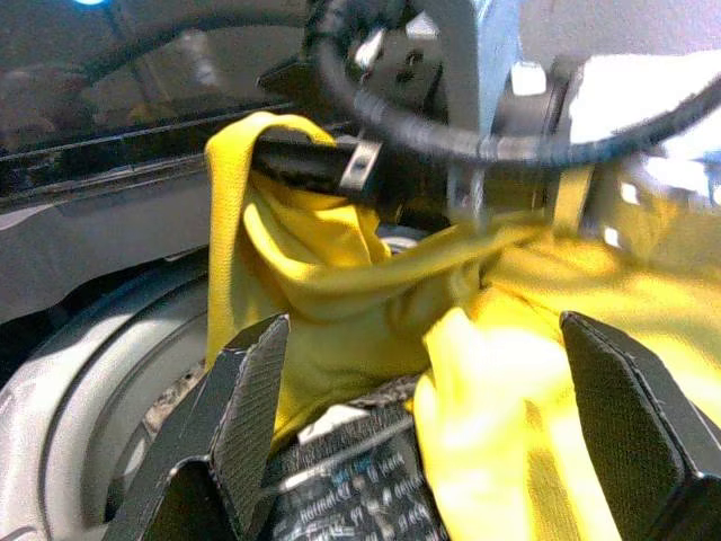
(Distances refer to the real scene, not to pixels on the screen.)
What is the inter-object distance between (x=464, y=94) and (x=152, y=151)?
0.303 meters

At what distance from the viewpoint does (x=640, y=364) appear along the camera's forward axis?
0.260ft

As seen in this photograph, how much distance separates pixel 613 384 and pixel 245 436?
0.221 ft

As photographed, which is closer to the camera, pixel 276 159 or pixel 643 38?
pixel 276 159

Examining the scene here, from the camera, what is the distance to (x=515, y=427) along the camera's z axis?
0.146 metres

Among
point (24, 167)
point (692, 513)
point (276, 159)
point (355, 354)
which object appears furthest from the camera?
point (24, 167)

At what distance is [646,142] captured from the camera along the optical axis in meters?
0.101

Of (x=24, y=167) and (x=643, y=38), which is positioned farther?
(x=643, y=38)

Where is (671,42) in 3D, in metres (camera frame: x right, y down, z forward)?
(0.371, -0.269, 0.536)

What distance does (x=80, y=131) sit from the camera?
13.36 inches

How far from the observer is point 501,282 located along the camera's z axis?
0.626ft

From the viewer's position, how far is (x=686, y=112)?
0.096 meters

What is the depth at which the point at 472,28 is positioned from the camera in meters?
0.094

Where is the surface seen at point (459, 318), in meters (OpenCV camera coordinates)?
(0.038, 0.019, 0.177)

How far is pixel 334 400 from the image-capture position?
226 millimetres

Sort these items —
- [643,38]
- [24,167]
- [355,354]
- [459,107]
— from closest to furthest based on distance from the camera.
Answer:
[459,107]
[355,354]
[24,167]
[643,38]

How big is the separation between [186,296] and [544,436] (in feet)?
1.217

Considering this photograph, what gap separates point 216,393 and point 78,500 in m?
0.304

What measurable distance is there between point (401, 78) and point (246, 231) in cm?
8.0

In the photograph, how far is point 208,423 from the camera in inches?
2.77

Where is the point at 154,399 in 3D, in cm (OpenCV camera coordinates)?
(-19.4, 12.3, 42.9)

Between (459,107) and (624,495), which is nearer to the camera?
(624,495)

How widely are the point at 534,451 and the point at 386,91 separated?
0.121 metres
